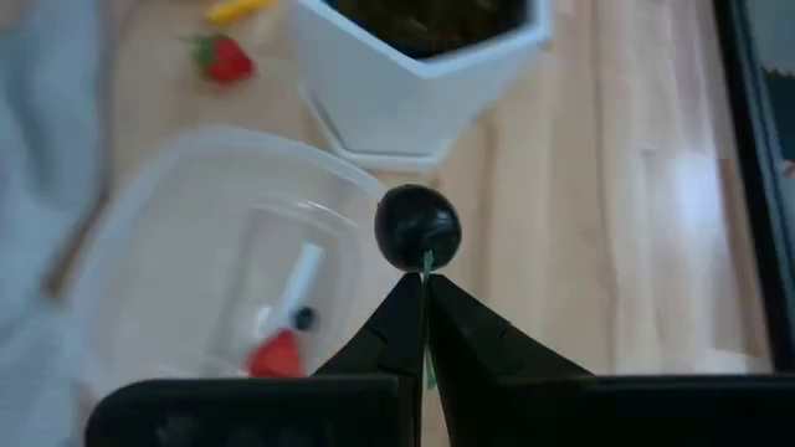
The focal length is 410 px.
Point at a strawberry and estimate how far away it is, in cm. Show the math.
Pixel: (225, 63)
Endpoints: (204, 73), (238, 44)
Apparent span = √((238 − 204)² + (73 − 44)²) = 45 px
Real span ≈ 3.4 cm
Depth = focal length × real span / apparent span = 410 × 3.4 / 45 = 31.0 cm
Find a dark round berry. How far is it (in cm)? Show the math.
Pixel: (417, 224)
Endpoints: (375, 228), (460, 228)
Apparent span = 460 − 375 = 85 px
Real span ≈ 2.4 cm
Depth = focal length × real span / apparent span = 410 × 2.4 / 85 = 11.6 cm
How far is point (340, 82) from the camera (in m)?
0.227
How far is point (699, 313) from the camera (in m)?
0.316
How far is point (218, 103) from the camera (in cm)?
30.9
